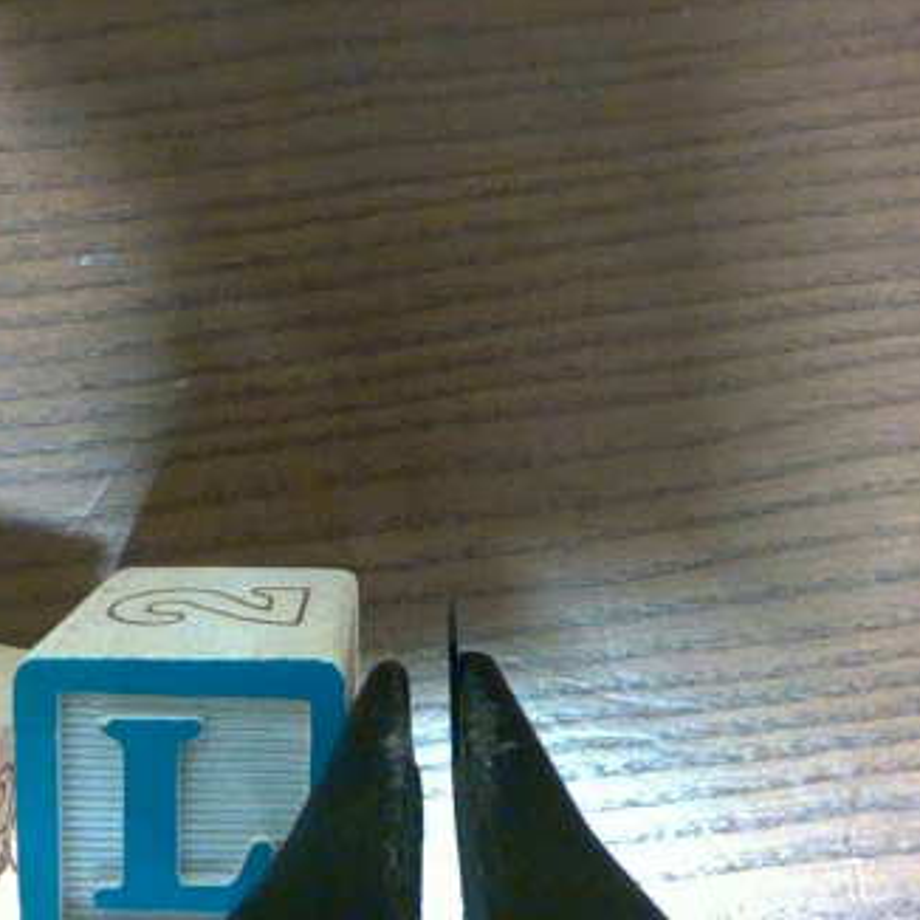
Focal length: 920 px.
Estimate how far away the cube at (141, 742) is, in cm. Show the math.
True span ≈ 2.8 cm
Endpoints: (18, 745), (335, 739)
Span in pixels = √((335 - 18)² + (745 - 739)²) = 317 px
Distance = focal length × true span / span in pixels = 920 × 2.8 / 317 = 8.1 cm
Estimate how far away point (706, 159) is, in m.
0.11
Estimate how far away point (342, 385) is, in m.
0.11
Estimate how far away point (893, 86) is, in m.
0.11
